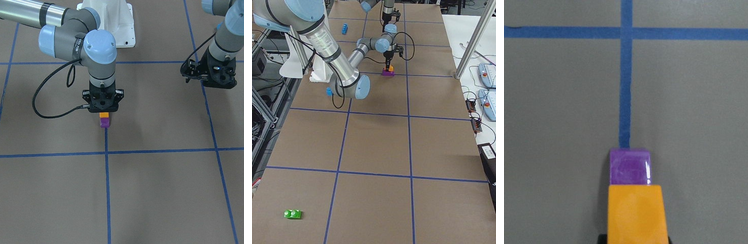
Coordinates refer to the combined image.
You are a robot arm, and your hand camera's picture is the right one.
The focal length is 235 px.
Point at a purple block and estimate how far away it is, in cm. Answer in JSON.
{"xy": [629, 167], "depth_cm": 17.8}
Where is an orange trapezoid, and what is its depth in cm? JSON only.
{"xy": [635, 214], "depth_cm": 13.6}
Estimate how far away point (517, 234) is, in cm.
20.6
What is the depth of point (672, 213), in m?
0.20
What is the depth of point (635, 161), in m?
0.18
